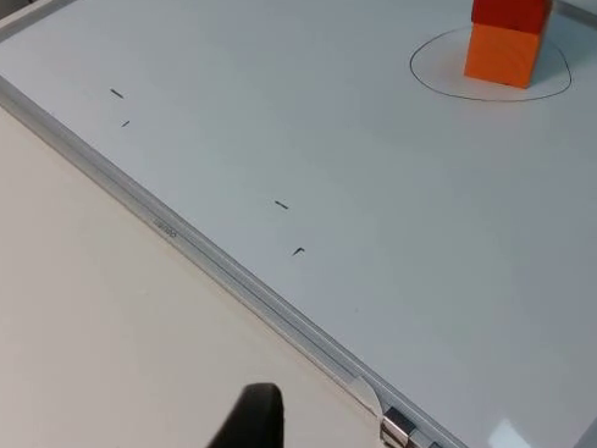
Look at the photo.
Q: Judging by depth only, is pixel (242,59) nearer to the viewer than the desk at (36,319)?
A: no
